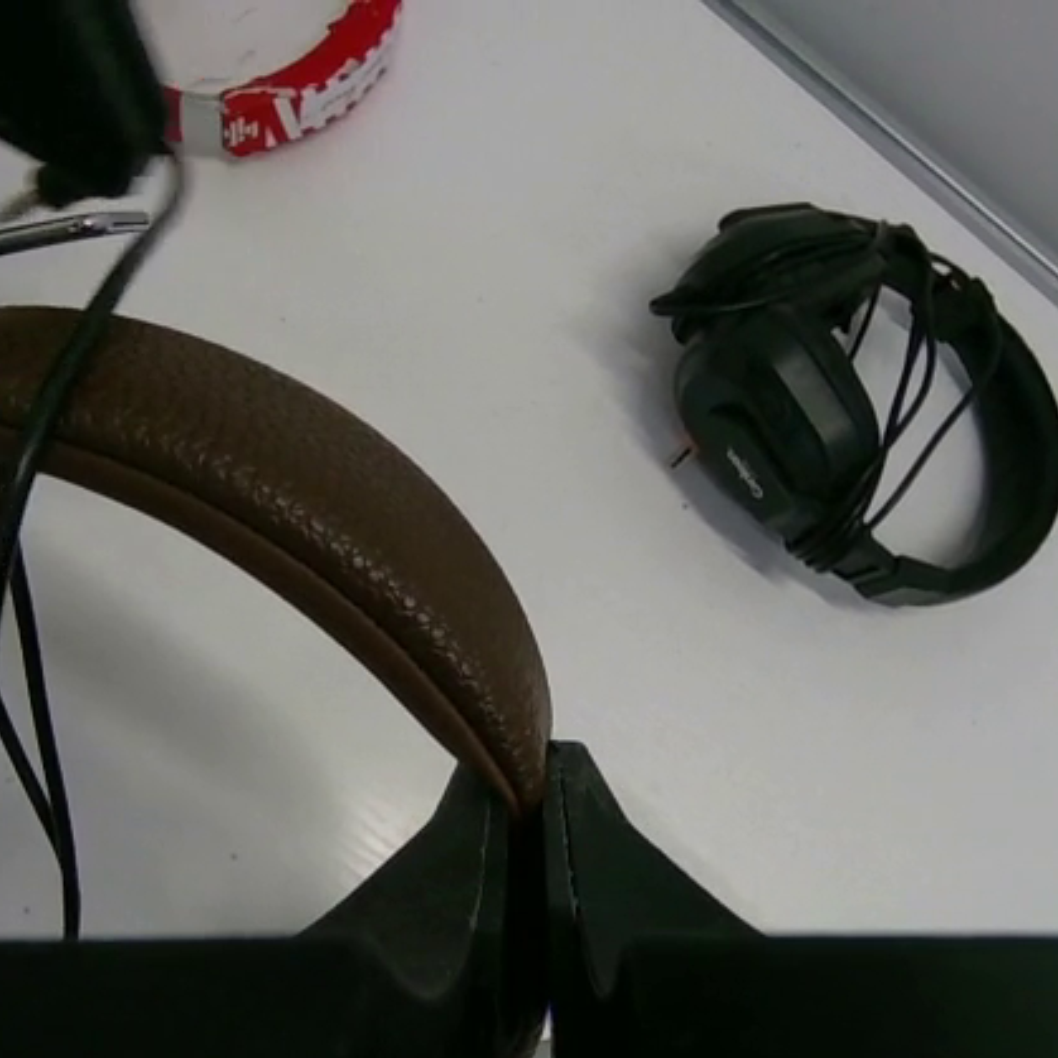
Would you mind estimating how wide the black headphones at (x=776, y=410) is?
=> 19.0 cm, roughly.
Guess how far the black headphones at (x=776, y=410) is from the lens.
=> Depth: 36.7 cm.
